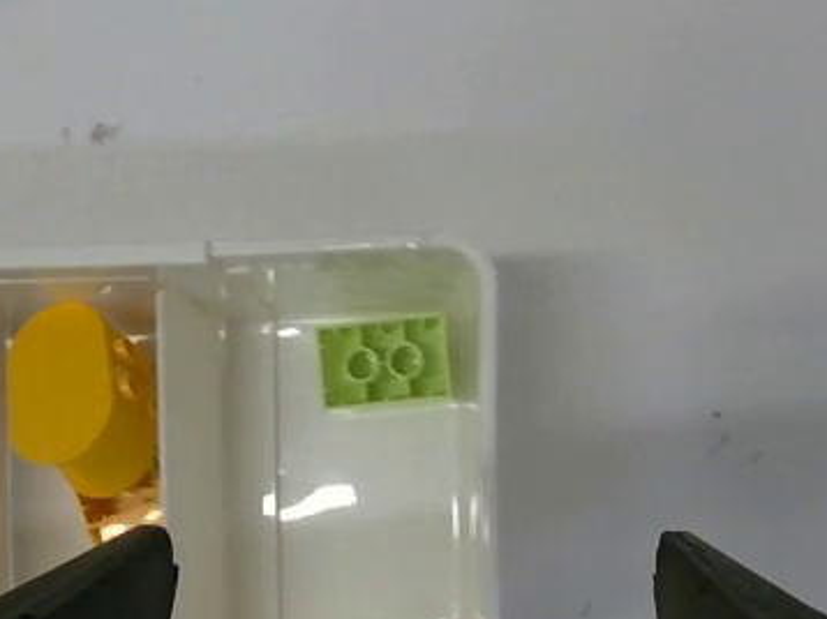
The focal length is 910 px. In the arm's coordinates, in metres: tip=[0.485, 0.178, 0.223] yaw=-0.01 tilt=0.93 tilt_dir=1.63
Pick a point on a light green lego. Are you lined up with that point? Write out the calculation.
Light green lego: pixel (375, 361)
Spot straight below the gripper: (480, 513)
Offset right in the image ≈ -0.037 m
Offset up in the image ≈ 0.056 m
Image right, in the arm's axes = (cos(yaw), sin(yaw)) = (cos(-0.01), sin(-0.01)) = (1.000, -0.010)
Image up, in the arm's axes = (-sin(yaw), cos(yaw)) = (0.010, 1.000)
Move = offset right × image right + offset up × image up = -0.037 × (1.000, -0.010) + 0.056 × (0.010, 1.000) = (-0.036, 0.056) m
Target = tip + move = (0.485, 0.178) + (-0.036, 0.056) = (0.449, 0.234) m
Distance to move = √((-0.036)² + 0.056²) = 0.067 m
Lined up (within 0.02 m)? 0.067 ≥ 0.02, so no
